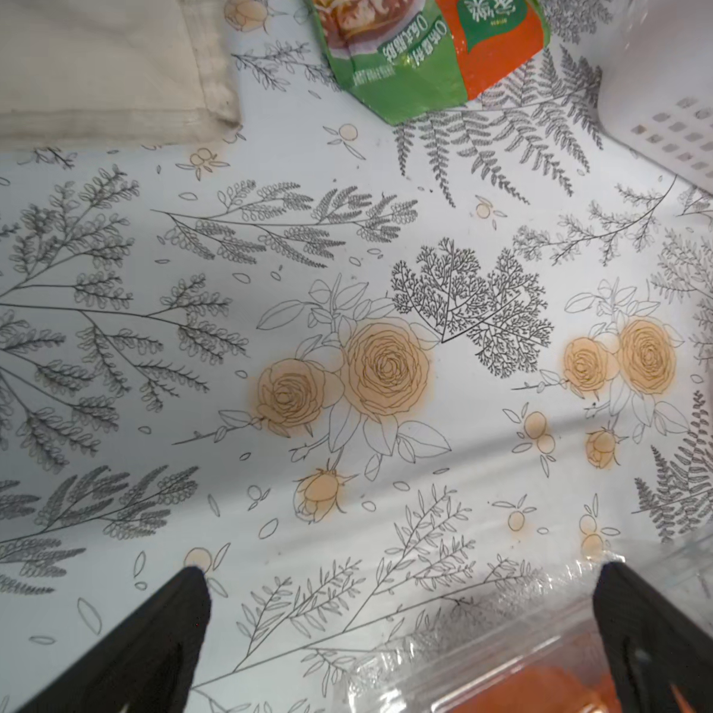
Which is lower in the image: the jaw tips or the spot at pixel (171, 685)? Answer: the spot at pixel (171, 685)
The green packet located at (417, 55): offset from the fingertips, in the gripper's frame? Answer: right by 1.0 centimeters / up by 12.1 centimeters / forward by 16.8 centimeters
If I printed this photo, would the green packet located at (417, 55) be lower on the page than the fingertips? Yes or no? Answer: no
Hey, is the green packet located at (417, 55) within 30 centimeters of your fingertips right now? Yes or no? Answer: yes
